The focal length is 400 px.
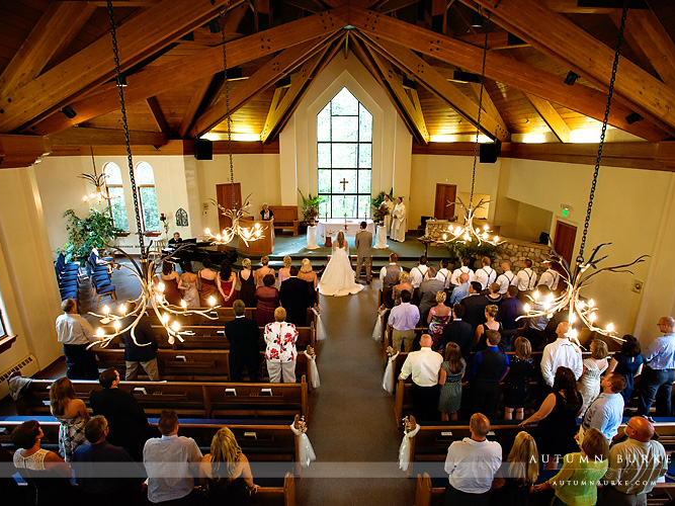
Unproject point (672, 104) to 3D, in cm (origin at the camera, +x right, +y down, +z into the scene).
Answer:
(446, -197, 520)

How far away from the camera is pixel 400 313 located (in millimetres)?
5959

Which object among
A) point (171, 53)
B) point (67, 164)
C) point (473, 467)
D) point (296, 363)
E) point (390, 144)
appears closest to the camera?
point (473, 467)

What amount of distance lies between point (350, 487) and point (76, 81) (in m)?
6.05

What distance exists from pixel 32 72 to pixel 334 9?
551 centimetres

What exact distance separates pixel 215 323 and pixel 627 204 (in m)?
7.78

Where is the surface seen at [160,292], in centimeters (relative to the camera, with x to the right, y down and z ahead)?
(-168, 38, 383)

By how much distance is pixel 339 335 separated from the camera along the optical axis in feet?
25.3

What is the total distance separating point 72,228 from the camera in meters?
11.1

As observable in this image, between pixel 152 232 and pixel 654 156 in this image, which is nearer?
pixel 654 156

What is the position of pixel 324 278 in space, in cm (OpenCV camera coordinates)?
(-32, 64, 995)

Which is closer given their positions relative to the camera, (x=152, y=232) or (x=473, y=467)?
(x=473, y=467)

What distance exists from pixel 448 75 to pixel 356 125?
505 cm

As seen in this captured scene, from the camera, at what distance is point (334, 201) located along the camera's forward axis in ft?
50.7

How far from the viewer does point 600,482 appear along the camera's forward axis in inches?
127

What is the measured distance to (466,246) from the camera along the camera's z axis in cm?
1071

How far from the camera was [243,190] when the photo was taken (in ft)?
46.7

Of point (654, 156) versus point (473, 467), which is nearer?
point (473, 467)

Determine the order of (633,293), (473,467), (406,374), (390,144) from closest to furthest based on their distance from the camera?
(473,467) → (406,374) → (633,293) → (390,144)

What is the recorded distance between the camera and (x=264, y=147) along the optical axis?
1461 cm

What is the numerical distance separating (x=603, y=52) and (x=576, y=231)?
16.2ft

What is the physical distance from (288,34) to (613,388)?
7.84 metres

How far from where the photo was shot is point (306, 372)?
6.03 m
